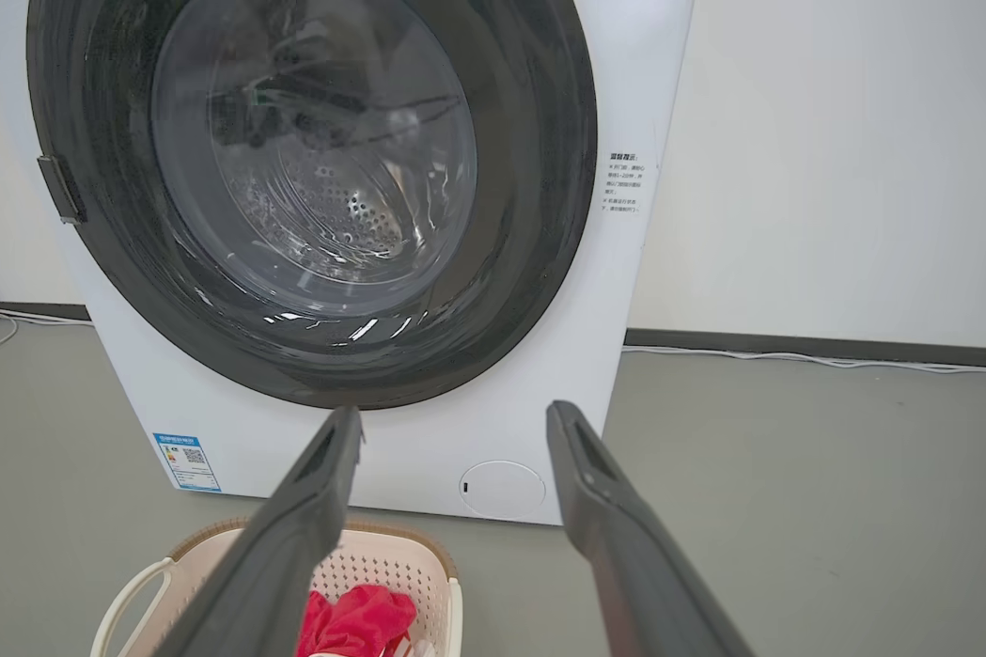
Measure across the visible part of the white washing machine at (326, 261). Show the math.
True size ~ 58.1 cm
Endpoints: (70, 261), (638, 261)
Size in the image = 638 - 70 = 568 px
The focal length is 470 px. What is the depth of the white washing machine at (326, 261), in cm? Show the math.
Depth = focal length * true size / size in the image = 470 * 58.1 / 568 = 48.1 cm
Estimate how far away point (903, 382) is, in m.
0.862
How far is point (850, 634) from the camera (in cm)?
50.9
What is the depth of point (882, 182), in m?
0.729
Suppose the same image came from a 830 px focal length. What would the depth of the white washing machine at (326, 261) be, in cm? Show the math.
Depth = focal length * true size / size in the image = 830 * 58.1 / 568 = 84.9 cm
